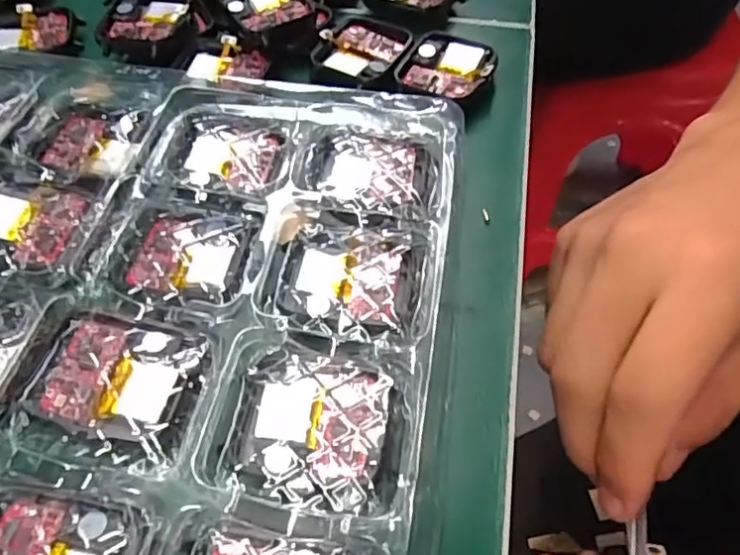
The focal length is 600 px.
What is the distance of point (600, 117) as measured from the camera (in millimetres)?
819

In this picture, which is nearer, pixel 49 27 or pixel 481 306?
pixel 481 306

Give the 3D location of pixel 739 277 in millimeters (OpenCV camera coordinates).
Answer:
(105, 0, 173)

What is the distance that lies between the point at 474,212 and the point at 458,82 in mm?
68

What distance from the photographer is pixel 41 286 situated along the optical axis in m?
0.184

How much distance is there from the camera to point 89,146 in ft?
0.761

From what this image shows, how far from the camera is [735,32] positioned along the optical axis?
0.776 metres

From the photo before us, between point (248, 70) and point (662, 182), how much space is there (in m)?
0.175

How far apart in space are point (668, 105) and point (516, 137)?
0.714 metres

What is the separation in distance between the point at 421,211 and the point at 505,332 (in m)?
0.049

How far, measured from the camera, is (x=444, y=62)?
26.6cm

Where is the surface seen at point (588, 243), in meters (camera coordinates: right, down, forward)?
(0.077, -0.012, 0.212)

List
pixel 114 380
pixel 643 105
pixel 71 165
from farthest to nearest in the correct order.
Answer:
pixel 643 105 > pixel 71 165 > pixel 114 380

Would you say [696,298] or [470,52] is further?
[470,52]

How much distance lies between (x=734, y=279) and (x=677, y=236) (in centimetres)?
2.1

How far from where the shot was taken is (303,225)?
0.203m

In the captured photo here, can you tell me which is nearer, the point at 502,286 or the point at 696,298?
the point at 696,298

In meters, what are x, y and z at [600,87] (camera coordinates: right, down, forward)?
(0.300, -0.246, 0.785)

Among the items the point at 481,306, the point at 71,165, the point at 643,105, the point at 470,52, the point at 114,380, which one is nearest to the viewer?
the point at 114,380

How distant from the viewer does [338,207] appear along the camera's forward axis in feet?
0.669

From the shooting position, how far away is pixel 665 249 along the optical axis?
18.3cm

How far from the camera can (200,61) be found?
0.267m

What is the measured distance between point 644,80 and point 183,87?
73.6 centimetres
